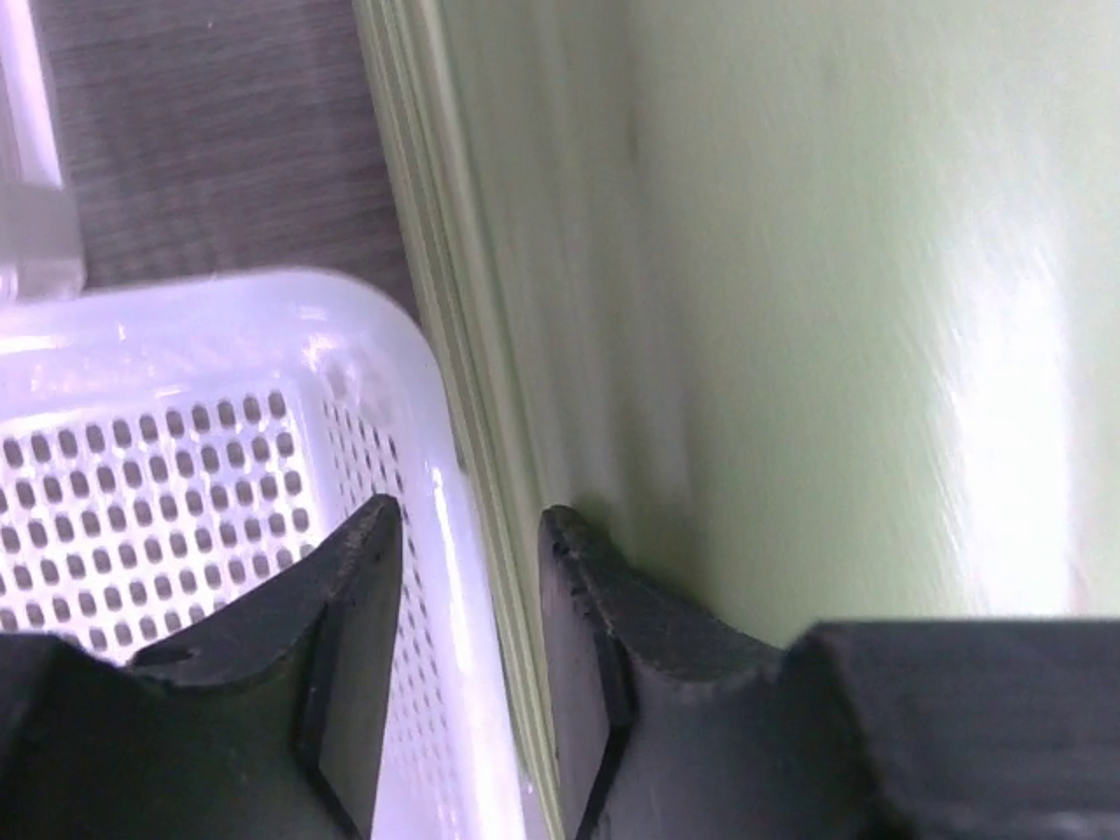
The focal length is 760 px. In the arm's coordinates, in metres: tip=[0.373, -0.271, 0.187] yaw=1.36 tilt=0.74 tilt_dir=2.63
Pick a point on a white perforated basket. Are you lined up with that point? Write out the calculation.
White perforated basket: pixel (109, 450)
Going straight down, the gripper lands at: (372, 405)
Error right in the picture ≈ -0.098 m
Error up in the picture ≈ -0.013 m
Picture right, in the arm's axes = (cos(yaw), sin(yaw)) = (cos(1.36), sin(1.36)) = (0.209, 0.978)
Picture up, in the arm's axes = (-sin(yaw), cos(yaw)) = (-0.978, 0.209)
Move = error right × picture right + error up × picture up = -0.098 × (0.209, 0.978) + (-0.013) × (-0.978, 0.209) = (-0.008, -0.099) m
New position = tip + move = (0.373, -0.271) + (-0.008, -0.099) = (0.365, -0.370) m
Distance to move = √((-0.008)² + (-0.099)²) = 0.099 m
Lined up (within 0.02 m)? 0.099 ≥ 0.02, so no
